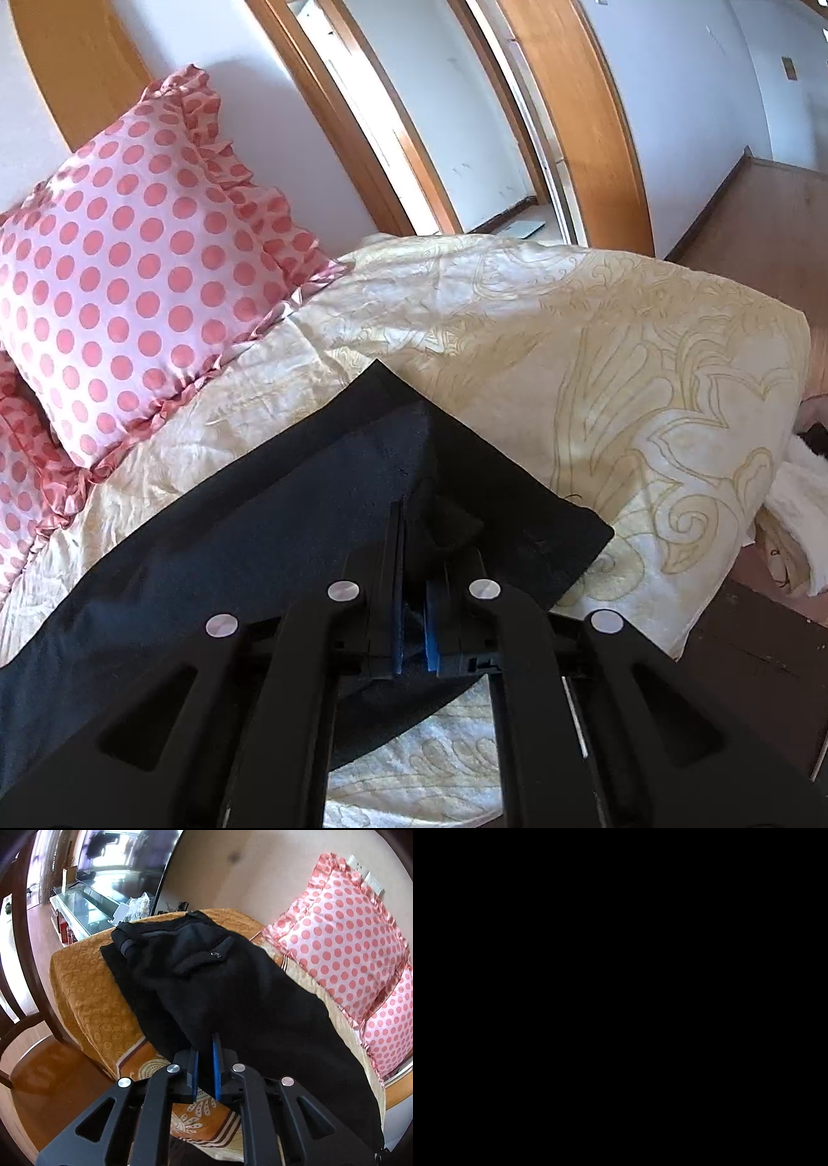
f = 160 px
- For the log: distance between the orange patterned cover at (87, 990) and the point at (90, 1064) in inches? Leave out the unit.
= 14
- Range to the orange patterned cover at (87, 990) in inches? Leave out the unit.
= 5
- Depth to the point at (166, 1021), please. (Unit: inches) Leave out the unit.
= 5
- the depth at the point at (184, 876) in inches? Leave out the unit.
= 22
